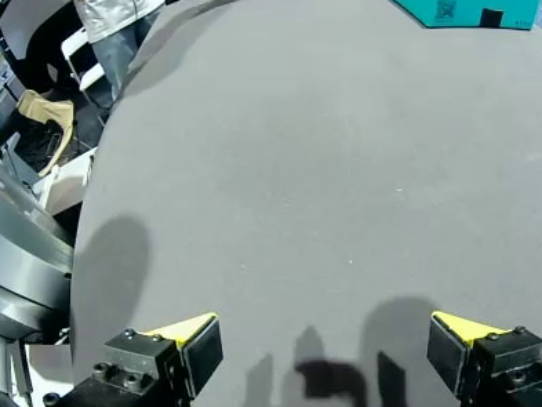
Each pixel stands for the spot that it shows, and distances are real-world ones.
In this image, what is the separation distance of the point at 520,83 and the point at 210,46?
0.563 meters

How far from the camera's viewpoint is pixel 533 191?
0.722ft

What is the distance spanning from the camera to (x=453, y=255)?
0.219 metres

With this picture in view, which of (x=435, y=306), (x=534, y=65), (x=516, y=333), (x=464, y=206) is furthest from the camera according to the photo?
(x=534, y=65)

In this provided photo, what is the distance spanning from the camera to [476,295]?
19.5cm

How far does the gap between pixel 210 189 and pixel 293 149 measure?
0.103m

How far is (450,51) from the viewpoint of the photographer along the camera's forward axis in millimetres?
363

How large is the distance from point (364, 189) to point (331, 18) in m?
0.404

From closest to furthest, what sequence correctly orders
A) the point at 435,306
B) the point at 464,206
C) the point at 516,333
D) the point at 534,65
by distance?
the point at 516,333, the point at 435,306, the point at 464,206, the point at 534,65

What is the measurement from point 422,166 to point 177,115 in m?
0.349

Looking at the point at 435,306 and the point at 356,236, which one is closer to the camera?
the point at 435,306

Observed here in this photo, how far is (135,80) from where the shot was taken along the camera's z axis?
0.535m

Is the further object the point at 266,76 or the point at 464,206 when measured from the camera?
the point at 266,76

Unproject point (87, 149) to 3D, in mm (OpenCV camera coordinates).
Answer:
(-1332, -384, 1776)

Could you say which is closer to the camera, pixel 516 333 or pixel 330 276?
pixel 516 333

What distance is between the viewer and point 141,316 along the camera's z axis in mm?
269

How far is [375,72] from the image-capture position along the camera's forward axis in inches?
14.37

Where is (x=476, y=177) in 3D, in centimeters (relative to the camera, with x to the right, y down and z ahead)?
(21.0, -3.0, 24.8)

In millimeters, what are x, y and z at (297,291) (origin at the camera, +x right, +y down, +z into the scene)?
(21, 76, 244)

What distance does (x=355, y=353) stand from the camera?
8.03 inches

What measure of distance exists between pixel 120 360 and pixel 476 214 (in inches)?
11.50

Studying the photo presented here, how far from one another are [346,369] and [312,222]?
0.447ft

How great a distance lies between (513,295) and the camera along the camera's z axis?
0.595 feet
